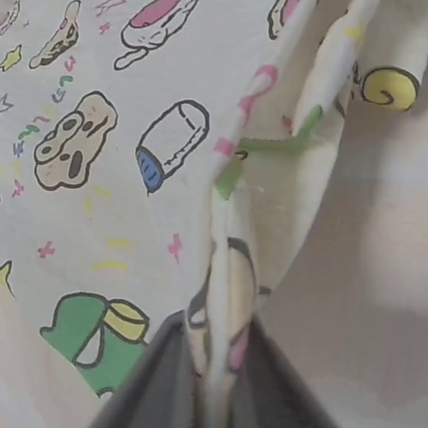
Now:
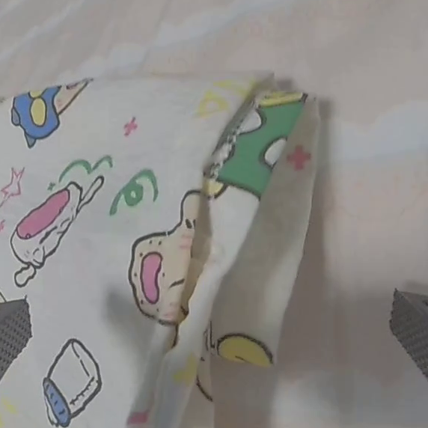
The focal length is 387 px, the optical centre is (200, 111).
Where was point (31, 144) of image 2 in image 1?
out of view
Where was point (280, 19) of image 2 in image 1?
out of view
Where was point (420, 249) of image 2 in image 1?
out of view
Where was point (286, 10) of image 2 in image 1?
out of view
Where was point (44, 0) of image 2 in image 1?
out of view
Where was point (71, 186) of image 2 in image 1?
out of view
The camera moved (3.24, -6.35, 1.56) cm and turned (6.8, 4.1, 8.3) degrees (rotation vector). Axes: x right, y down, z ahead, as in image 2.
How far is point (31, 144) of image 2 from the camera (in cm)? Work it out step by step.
Match in image 1: out of view, so can't triangulate
Depth by eye ≈ 17.2 cm
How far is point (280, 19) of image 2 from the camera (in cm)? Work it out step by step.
Match in image 1: out of view, so can't triangulate
Depth by eye ≈ 16.0 cm
